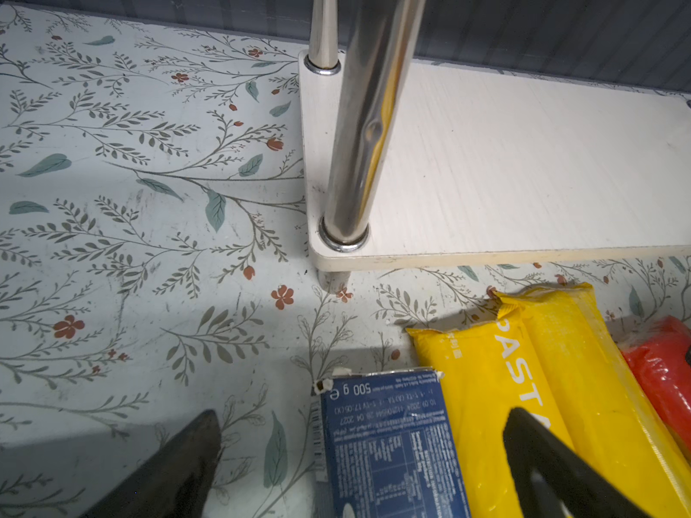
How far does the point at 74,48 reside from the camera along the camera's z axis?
1.004ft

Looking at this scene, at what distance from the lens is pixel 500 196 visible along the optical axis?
0.675 feet

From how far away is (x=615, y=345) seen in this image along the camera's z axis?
0.663 feet

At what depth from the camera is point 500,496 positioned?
0.152 metres

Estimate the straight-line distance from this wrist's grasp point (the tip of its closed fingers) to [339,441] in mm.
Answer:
66

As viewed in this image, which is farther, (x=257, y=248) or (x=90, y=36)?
(x=90, y=36)

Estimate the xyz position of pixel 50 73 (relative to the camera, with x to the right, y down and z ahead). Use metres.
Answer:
(-0.273, -0.161, 0.285)

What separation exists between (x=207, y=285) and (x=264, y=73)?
0.248m

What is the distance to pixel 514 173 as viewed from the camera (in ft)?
0.719

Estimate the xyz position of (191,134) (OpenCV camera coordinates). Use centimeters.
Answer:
(-14.1, -10.8, 27.6)

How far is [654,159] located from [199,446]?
39.8cm

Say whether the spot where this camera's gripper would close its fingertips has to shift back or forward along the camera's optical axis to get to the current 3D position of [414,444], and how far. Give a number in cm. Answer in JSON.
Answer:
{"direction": "forward", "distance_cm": 5.6}

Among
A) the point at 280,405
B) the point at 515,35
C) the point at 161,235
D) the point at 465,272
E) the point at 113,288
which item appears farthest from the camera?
the point at 515,35

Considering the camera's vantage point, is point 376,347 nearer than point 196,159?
Yes

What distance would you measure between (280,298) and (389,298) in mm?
83

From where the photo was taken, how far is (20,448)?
15.9 centimetres

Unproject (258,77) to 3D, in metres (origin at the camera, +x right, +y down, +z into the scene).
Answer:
(-0.096, -0.190, 0.330)

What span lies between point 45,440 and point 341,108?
21.8 centimetres

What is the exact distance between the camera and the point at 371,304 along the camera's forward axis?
0.222 meters

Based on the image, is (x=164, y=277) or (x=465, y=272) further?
(x=465, y=272)

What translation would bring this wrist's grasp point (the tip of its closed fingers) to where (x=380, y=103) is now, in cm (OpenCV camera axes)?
(0.7, -10.0, 0.2)

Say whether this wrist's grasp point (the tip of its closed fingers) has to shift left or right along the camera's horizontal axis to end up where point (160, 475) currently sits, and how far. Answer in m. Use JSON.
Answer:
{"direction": "left", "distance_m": 0.049}

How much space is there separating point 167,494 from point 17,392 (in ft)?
0.554

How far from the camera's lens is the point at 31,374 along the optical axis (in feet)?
0.574

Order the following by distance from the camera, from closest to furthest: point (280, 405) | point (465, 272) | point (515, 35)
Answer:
1. point (280, 405)
2. point (465, 272)
3. point (515, 35)

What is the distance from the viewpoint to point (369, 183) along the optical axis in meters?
0.131

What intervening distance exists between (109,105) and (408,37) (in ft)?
1.025
